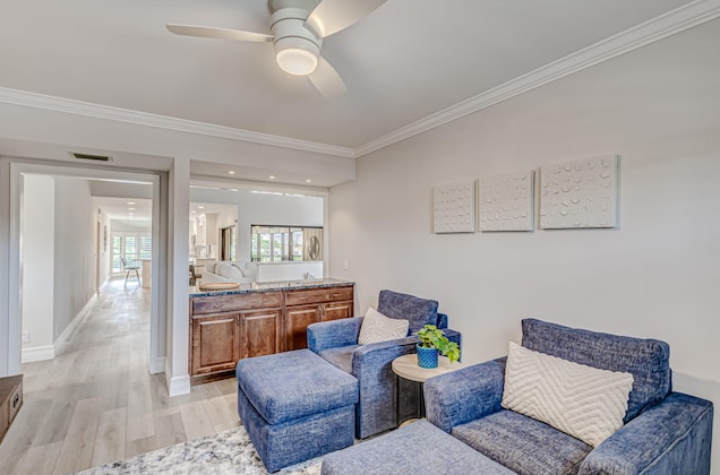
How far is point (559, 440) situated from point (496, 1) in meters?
2.02

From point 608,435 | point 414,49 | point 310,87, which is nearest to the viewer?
point 608,435

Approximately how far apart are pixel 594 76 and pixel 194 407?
3709 mm

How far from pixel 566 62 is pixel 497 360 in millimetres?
1844

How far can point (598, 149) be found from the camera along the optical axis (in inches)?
80.0

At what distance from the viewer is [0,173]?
10.2 feet

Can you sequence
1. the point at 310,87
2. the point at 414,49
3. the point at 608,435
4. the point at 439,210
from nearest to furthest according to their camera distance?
the point at 608,435, the point at 414,49, the point at 310,87, the point at 439,210

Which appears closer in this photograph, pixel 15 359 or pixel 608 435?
pixel 608 435

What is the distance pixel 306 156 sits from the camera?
3.87m

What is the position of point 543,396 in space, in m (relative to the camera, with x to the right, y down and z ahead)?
(0.92, 0.80, 1.78)

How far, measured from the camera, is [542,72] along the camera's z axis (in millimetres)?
2258

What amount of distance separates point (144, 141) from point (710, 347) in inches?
156

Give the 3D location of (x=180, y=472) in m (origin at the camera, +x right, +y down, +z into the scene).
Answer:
(-1.06, 1.38, 2.09)

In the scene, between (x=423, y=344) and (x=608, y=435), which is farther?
(x=423, y=344)

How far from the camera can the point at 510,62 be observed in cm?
218

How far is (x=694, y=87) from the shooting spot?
5.56ft

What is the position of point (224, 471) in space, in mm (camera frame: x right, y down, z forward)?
(-798, 1378, 2098)

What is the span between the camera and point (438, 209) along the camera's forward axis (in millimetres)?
3035

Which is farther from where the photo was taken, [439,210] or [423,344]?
[439,210]

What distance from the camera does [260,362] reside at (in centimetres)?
254

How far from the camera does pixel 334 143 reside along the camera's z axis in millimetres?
3871

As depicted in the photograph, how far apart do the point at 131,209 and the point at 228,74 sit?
10163 mm

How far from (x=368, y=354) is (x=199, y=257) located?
10.8 m
